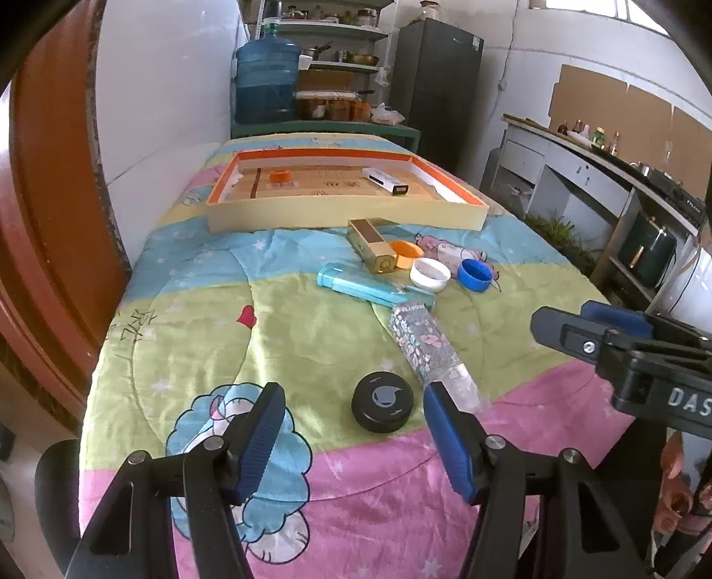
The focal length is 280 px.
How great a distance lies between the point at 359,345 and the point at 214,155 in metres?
0.600

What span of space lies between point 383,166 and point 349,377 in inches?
16.10

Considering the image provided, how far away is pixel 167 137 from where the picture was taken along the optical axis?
10.77 inches

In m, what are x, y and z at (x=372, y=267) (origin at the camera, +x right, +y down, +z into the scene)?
(0.013, -0.017, 0.214)

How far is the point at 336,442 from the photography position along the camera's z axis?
113 millimetres

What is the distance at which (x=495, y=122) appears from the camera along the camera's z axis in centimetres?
182.2

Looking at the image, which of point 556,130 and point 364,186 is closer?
point 364,186

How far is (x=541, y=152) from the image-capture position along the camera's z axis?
3.515ft

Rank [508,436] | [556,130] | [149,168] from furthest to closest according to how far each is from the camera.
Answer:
[556,130]
[149,168]
[508,436]

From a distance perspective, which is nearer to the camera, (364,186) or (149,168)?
(149,168)

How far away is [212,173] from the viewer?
0.397 metres

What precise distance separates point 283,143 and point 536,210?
1313mm

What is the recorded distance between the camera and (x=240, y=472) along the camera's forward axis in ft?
0.195

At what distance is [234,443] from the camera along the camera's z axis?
0.069 meters

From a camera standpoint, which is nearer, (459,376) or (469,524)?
(469,524)

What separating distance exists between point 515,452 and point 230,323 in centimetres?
15.9

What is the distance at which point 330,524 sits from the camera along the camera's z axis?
0.082 metres

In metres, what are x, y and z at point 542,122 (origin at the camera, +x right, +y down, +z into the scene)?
(1.335, -1.248, 1.423)

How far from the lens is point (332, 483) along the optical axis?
3.84 inches

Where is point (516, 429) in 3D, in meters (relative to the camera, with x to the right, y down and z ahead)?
(0.089, 0.075, 0.121)

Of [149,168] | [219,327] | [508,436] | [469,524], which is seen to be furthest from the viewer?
[149,168]

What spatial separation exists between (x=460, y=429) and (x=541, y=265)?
280mm

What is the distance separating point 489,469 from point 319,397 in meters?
0.090
